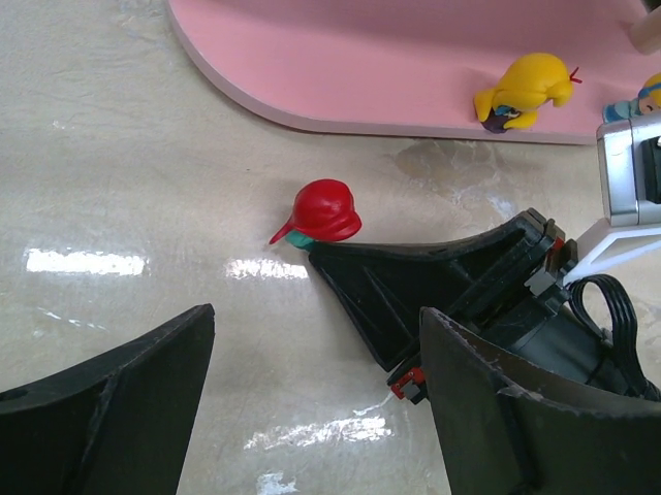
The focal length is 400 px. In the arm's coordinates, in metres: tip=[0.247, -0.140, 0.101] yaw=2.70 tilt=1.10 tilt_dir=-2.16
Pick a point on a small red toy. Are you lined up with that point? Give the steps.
Small red toy: pixel (324, 216)
Spot straight below the gripper: (276, 327)
Error right in the picture ≈ 0.015 m
Error up in the picture ≈ 0.052 m
Picture right, in the arm's axes = (cos(yaw), sin(yaw)) = (cos(2.70), sin(2.70)) = (-0.904, 0.427)
Picture up, in the arm's axes = (-sin(yaw), cos(yaw)) = (-0.427, -0.904)
Move = error right × picture right + error up × picture up = 0.015 × (-0.904, 0.427) + 0.052 × (-0.427, -0.904) = (-0.036, -0.041) m
New position = tip + move = (0.247, -0.140) + (-0.036, -0.041) = (0.211, -0.181) m
Length of the move = √((-0.036)² + (-0.041)²) = 0.055 m
Lined up (within 0.02 m)? 0.055 ≥ 0.02, so no
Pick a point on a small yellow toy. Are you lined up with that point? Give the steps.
Small yellow toy: pixel (538, 77)
Spot straight below the gripper: (276, 327)
Error right in the picture ≈ 0.127 m
Error up in the picture ≈ 0.134 m
Picture right, in the arm's axes = (cos(yaw), sin(yaw)) = (cos(2.70), sin(2.70)) = (-0.904, 0.427)
Picture up, in the arm's axes = (-sin(yaw), cos(yaw)) = (-0.427, -0.904)
Move = error right × picture right + error up × picture up = 0.127 × (-0.904, 0.427) + 0.134 × (-0.427, -0.904) = (-0.172, -0.067) m
New position = tip + move = (0.247, -0.140) + (-0.172, -0.067) = (0.075, -0.207) m
Length of the move = √((-0.172)² + (-0.067)²) = 0.185 m
Lined up (within 0.02 m)? 0.185 ≥ 0.02, so no
